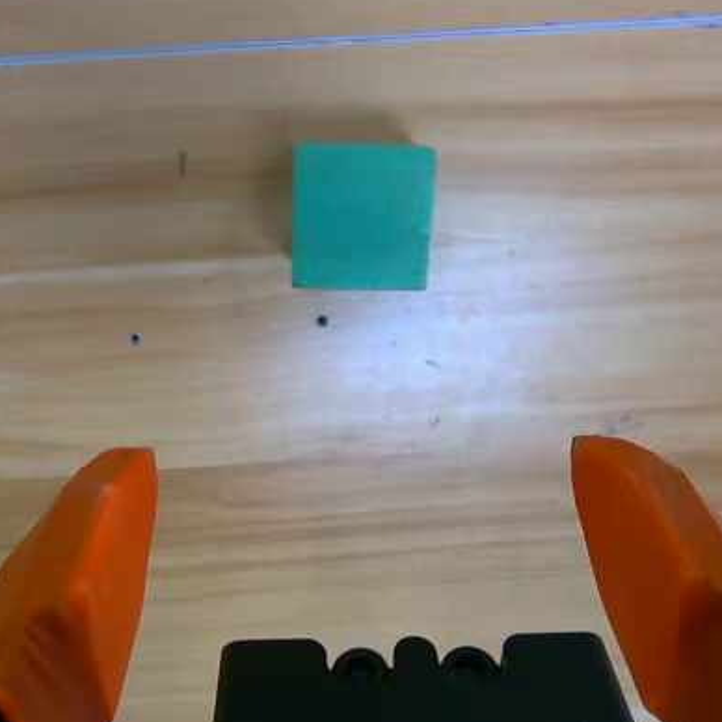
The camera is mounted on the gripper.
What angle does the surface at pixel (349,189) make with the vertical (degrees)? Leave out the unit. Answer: 89
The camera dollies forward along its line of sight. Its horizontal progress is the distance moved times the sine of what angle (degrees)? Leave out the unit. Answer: 18
